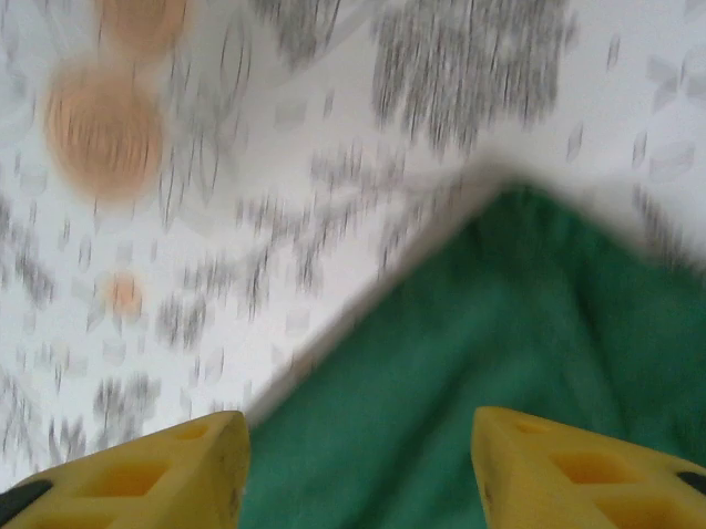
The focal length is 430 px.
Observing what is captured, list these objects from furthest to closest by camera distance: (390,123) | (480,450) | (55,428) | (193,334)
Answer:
(55,428), (193,334), (390,123), (480,450)

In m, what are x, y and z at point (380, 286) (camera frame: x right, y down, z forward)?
(0.008, 0.006, 0.129)

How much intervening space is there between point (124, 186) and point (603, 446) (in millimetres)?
140

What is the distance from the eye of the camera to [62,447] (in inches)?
6.88

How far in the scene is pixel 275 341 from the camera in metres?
0.142

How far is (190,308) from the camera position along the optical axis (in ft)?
0.470

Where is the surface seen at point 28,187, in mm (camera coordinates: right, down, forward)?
(-105, -25, 139)

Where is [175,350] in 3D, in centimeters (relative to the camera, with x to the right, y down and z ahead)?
(-6.1, 3.0, 15.0)

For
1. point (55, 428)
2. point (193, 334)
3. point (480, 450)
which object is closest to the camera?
point (480, 450)

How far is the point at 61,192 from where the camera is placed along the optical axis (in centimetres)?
13.8

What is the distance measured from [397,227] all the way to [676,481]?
82 mm

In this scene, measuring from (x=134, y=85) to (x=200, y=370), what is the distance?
0.093 m

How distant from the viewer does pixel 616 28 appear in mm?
99

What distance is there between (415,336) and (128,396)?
11.1 centimetres

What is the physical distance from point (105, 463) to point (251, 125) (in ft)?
0.290

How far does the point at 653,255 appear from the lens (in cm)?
11.4

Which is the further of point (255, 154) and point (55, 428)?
point (55, 428)

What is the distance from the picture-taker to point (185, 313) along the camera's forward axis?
14.4 cm

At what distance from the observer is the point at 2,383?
0.169 m

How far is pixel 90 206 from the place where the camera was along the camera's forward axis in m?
0.138

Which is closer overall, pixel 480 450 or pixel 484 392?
pixel 480 450

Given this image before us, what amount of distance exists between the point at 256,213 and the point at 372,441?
81 millimetres
